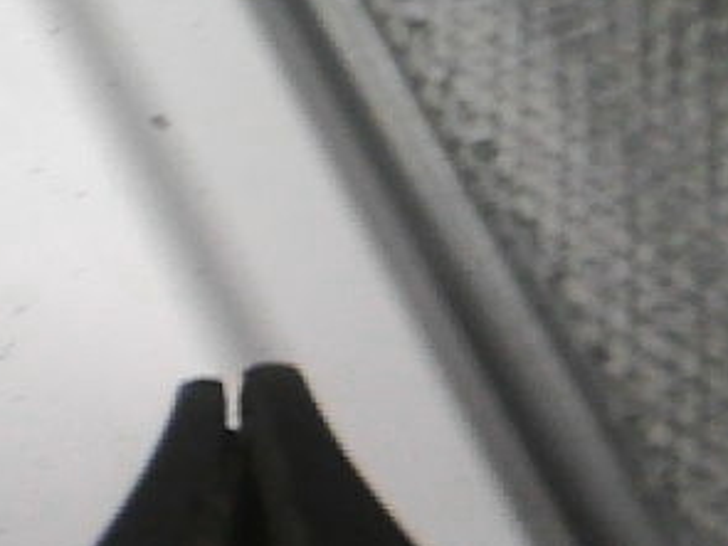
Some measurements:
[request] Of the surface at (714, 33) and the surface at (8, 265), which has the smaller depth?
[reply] Looking at the surface at (714, 33) and the surface at (8, 265), the camera sits closer to the surface at (8, 265).
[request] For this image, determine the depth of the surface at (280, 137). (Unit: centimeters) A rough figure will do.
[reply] By my estimate, the surface at (280, 137) is 20 centimeters from the camera.
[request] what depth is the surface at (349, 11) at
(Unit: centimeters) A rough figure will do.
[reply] Seen from the camera, the surface at (349, 11) lies at a depth of 21 centimeters.
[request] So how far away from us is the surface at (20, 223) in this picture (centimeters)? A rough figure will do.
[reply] By my estimate, the surface at (20, 223) is 19 centimeters from the camera.
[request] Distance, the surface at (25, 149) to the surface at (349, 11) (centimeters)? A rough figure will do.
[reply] The straight-line distance between the surface at (25, 149) and the surface at (349, 11) is 6 centimeters.
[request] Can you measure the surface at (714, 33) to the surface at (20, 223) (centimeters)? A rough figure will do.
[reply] The surface at (20, 223) lies at a distance from the surface at (714, 33) of about 12 centimeters.
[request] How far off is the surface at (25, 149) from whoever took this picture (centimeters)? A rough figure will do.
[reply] The depth at the surface at (25, 149) is 19 centimeters.
